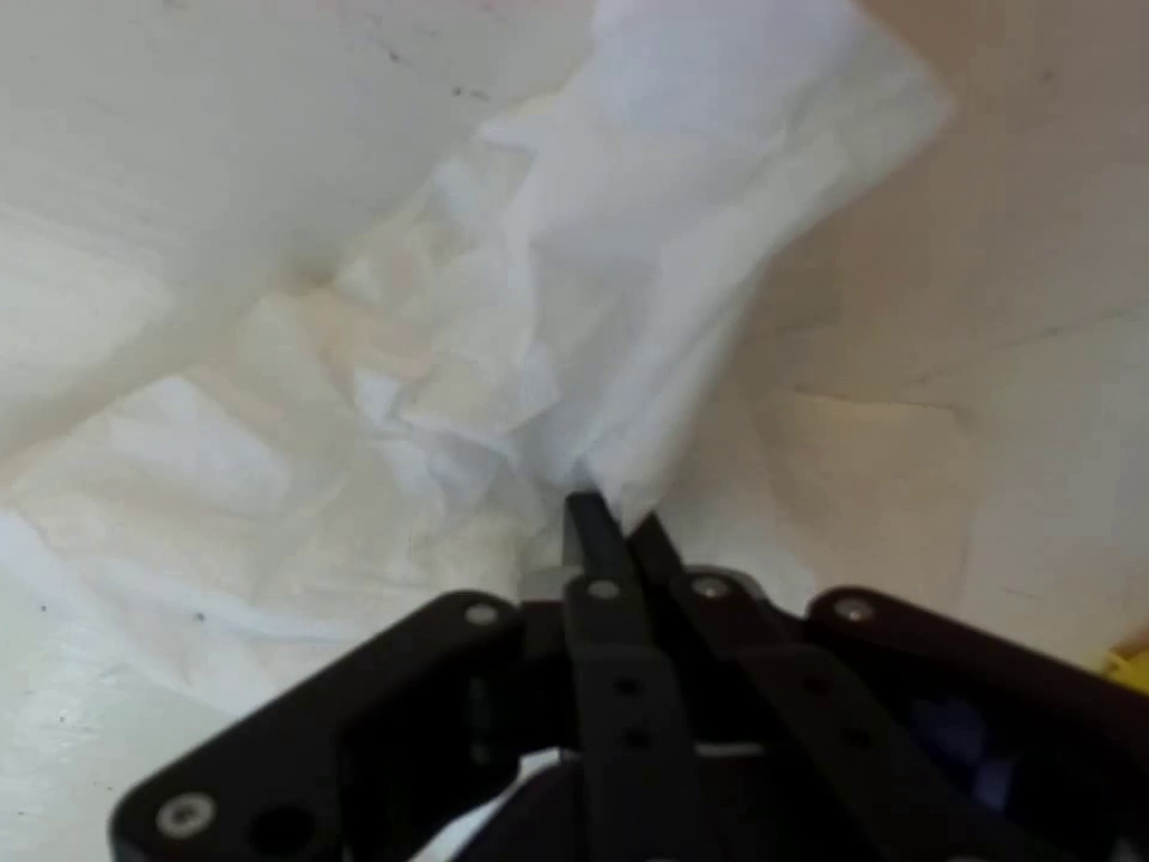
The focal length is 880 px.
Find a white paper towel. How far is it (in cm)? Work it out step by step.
Position in the image: (330, 477)
Edges: (122, 634), (902, 48)
Size in pixels = √((902 − 122)² + (634 − 48)²) = 976 px
True size ≈ 17.9 cm
Depth = focal length × true size ÷ size in pixels = 880 × 17.9 ÷ 976 = 16.1 cm
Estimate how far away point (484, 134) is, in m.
0.153
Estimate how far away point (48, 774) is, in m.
0.198
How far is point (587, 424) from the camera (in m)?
0.159
